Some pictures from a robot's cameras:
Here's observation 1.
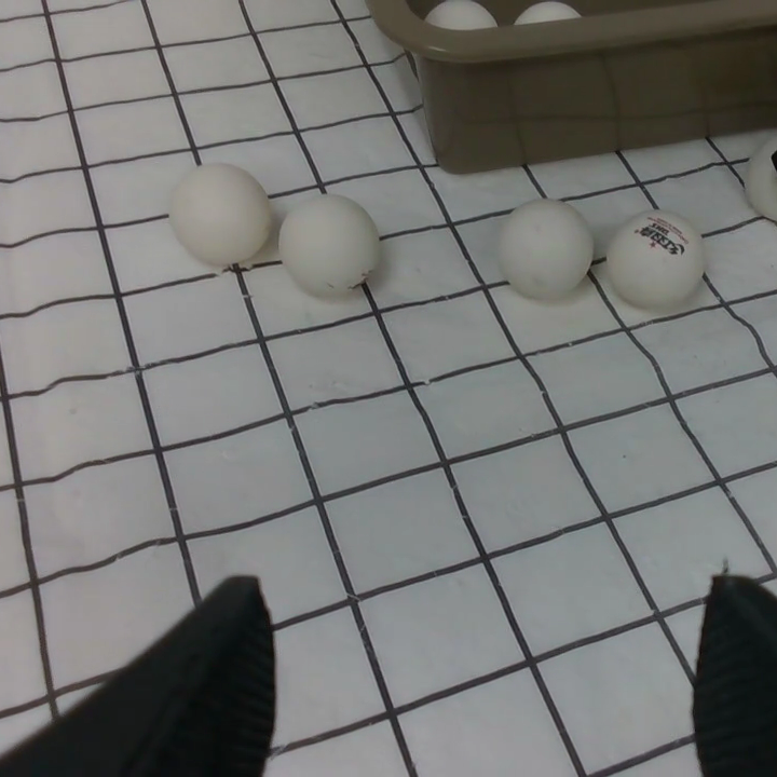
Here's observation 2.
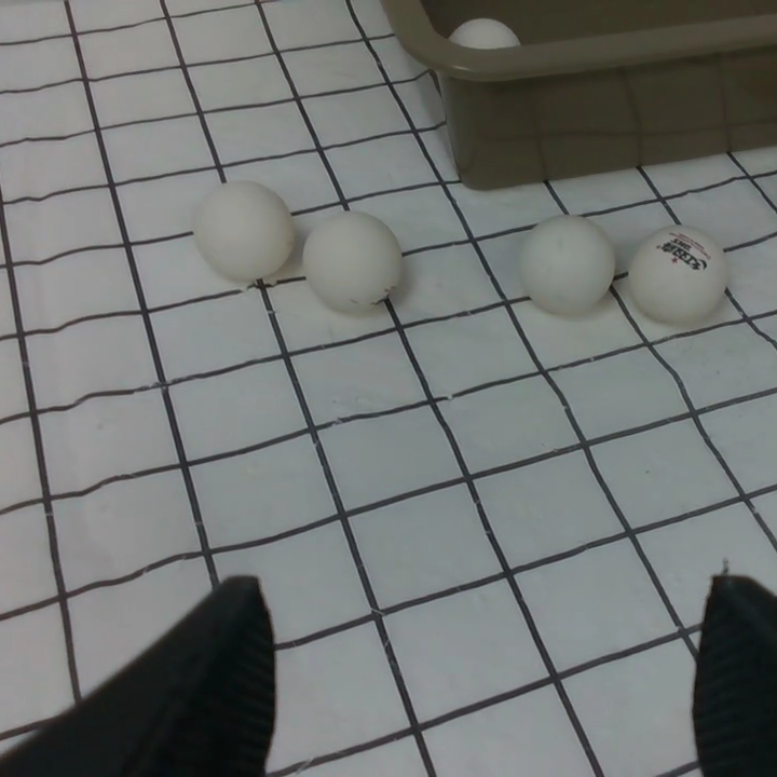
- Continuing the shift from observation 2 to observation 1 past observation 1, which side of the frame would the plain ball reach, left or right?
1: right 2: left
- 1
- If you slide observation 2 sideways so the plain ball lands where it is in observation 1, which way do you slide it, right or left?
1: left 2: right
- 2
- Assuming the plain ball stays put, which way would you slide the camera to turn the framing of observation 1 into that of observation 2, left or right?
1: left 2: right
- 2
